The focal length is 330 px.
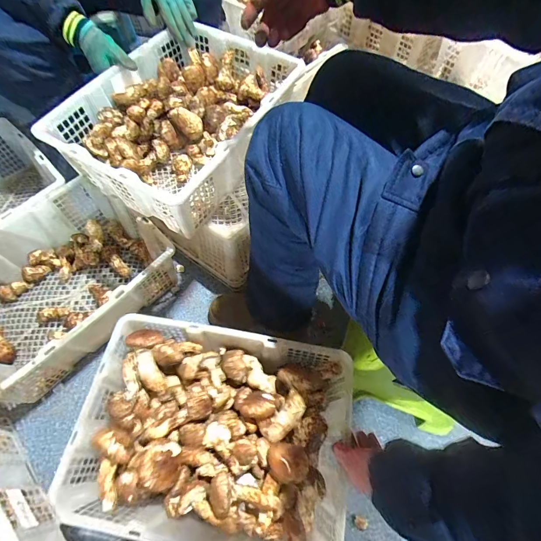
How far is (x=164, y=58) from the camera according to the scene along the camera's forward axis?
0.784 metres

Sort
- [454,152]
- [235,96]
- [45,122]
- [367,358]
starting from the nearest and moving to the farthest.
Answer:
[454,152] → [367,358] → [45,122] → [235,96]

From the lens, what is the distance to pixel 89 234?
90.7cm

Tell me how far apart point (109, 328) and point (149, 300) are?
111mm

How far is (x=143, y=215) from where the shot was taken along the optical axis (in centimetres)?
75.2

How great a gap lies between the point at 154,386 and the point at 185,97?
0.626m

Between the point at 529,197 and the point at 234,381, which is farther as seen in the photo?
the point at 234,381

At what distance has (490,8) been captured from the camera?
0.361 meters

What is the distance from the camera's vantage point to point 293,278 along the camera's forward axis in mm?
615

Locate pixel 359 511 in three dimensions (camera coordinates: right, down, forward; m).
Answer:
(0.175, 0.475, 0.658)

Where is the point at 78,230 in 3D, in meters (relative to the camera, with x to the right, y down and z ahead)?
(-0.521, -0.109, 0.904)

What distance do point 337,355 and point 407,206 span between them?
13.42 inches

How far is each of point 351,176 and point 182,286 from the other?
1.941 ft

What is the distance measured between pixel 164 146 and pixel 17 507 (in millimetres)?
696

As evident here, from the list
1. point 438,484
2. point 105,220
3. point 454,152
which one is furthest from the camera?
point 105,220

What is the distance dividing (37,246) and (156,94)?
485 mm

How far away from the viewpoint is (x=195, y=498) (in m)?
0.553

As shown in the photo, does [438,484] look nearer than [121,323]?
Yes

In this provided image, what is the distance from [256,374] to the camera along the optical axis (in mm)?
668

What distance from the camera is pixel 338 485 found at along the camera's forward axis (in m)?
0.537

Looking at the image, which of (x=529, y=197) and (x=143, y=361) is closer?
(x=529, y=197)

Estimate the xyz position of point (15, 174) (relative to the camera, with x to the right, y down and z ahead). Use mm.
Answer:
(-773, -292, 1011)

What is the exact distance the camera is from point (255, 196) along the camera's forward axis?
542mm
